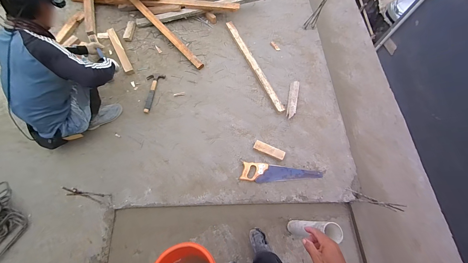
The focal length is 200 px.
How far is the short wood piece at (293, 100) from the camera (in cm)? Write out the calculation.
Edges: (295, 80), (289, 118)
Real size ≈ 28.3 cm
Size in pixels = √((295 − 289)² + (118 − 80)²) = 38 px
Depth = focal length × real size ÷ size in pixels = 200 × 28.3 ÷ 38 = 148.9 cm
